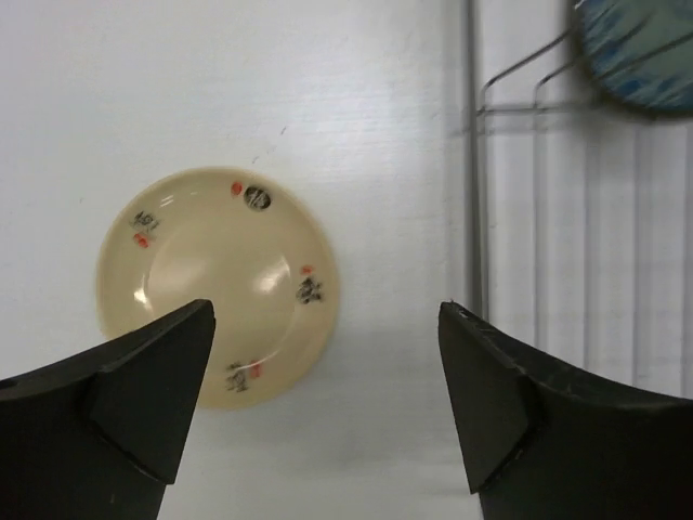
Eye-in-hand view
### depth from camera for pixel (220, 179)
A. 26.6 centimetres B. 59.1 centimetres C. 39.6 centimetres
A. 26.6 centimetres

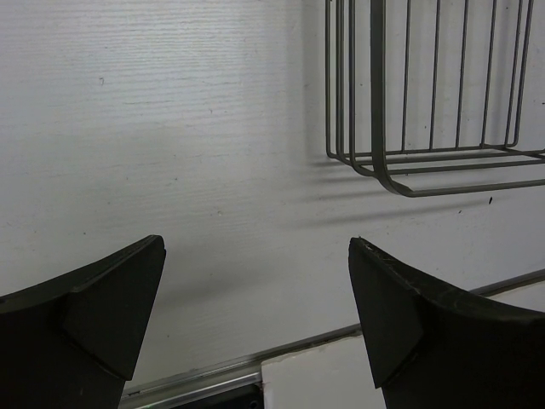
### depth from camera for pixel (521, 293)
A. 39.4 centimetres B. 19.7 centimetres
A. 39.4 centimetres

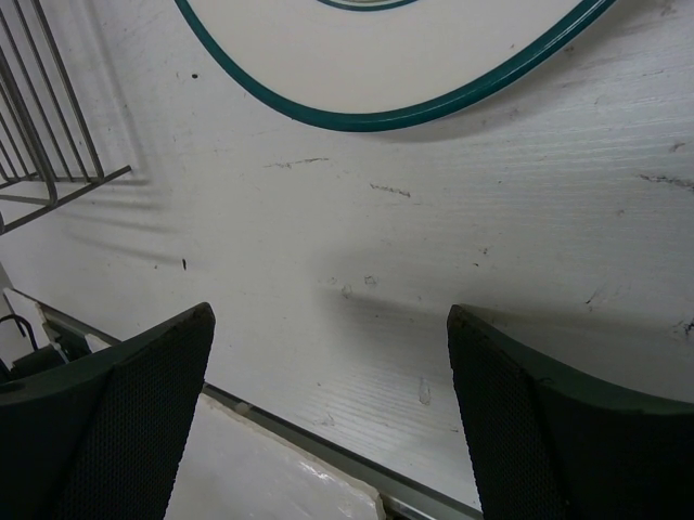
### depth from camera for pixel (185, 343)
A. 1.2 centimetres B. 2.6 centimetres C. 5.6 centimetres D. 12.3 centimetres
D. 12.3 centimetres

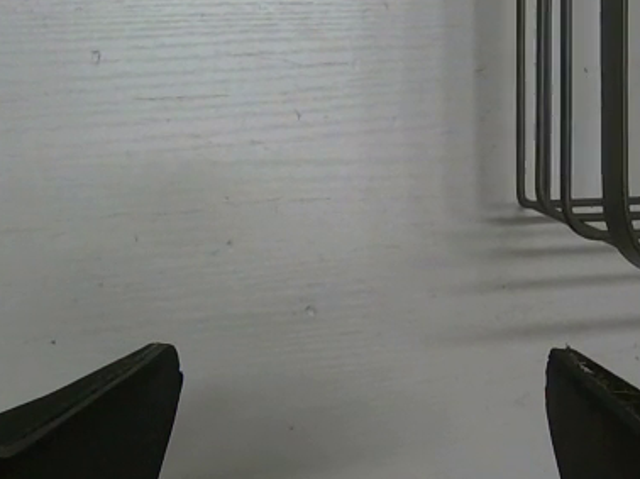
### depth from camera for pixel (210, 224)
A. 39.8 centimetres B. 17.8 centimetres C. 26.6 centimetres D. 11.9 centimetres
C. 26.6 centimetres

